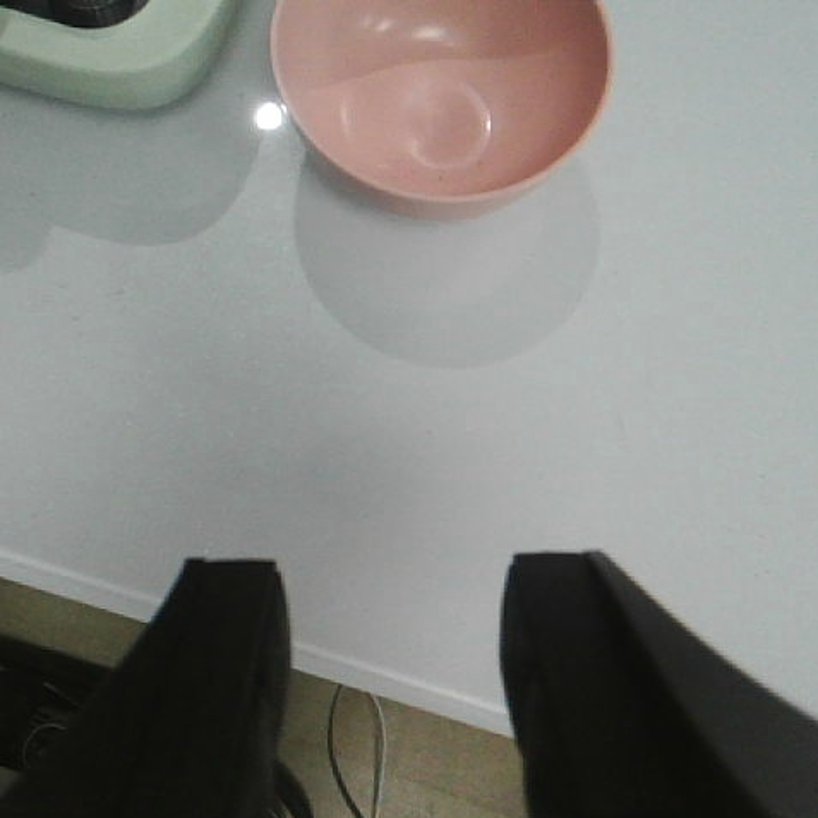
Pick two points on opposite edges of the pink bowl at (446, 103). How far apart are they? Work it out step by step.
Actual size: about 11.9 cm
Edge pixels: (288, 108), (599, 108)
Apparent size = 599 - 288 = 311 px
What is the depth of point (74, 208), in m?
0.369
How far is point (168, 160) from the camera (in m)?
0.378
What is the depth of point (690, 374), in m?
0.366
